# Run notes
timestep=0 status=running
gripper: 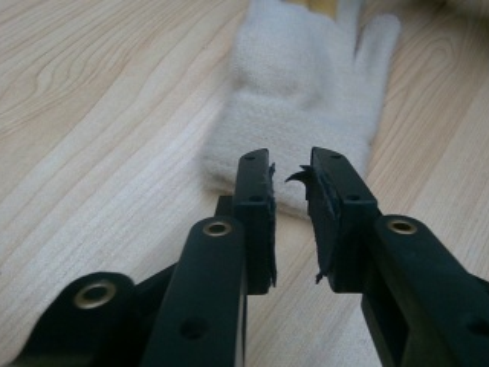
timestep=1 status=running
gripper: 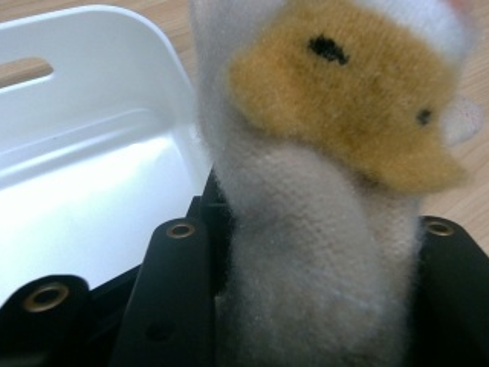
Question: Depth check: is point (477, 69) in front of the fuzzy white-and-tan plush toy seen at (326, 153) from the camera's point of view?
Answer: No.

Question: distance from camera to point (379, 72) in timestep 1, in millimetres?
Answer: Estimated at 61 millimeters.

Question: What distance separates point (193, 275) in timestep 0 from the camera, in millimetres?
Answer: That's 62 millimeters.

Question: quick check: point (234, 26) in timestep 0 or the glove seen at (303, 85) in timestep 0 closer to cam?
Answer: The nearer one is the glove seen at (303, 85) in timestep 0.

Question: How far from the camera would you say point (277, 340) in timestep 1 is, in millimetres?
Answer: 68 millimeters.

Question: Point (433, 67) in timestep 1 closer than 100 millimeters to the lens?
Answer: Yes.

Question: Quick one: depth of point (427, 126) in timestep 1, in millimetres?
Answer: Somewhere near 64 millimeters.

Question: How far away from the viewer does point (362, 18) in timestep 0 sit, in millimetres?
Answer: Point (362, 18) in timestep 0 sits about 232 millimeters away.

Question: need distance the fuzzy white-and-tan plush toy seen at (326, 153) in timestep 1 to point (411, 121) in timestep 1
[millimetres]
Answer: Close to 18 millimeters.

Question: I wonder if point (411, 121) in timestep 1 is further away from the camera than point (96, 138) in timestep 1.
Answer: No.

